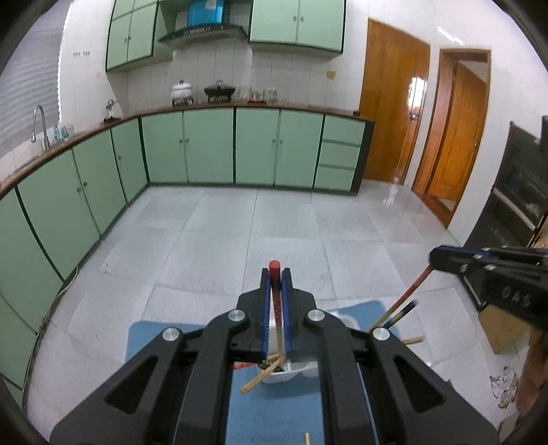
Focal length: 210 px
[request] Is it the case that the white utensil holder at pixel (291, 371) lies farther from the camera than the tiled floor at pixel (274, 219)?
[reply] no
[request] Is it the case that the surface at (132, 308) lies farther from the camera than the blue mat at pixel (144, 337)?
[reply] yes
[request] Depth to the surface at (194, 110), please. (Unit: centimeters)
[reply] 150.2
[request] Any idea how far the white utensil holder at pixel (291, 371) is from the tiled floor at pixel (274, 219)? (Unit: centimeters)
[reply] 139.4
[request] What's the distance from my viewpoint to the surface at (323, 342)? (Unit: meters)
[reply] 0.064
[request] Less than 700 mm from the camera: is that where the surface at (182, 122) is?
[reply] no
